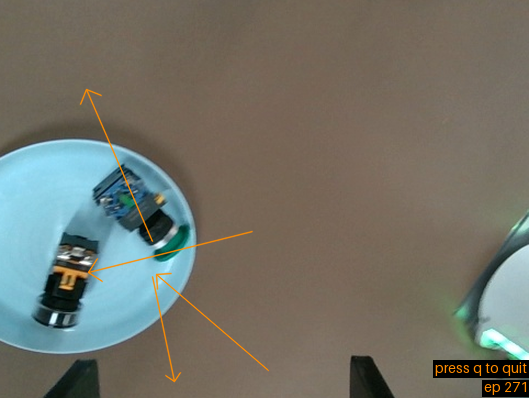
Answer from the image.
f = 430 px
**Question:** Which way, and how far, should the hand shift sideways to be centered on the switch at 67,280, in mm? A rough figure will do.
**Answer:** 134 mm left

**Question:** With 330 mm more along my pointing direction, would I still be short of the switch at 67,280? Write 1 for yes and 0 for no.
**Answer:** 0

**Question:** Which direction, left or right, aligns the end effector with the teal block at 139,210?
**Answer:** left

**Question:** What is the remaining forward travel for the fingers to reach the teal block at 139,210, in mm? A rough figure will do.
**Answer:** roughly 166 mm

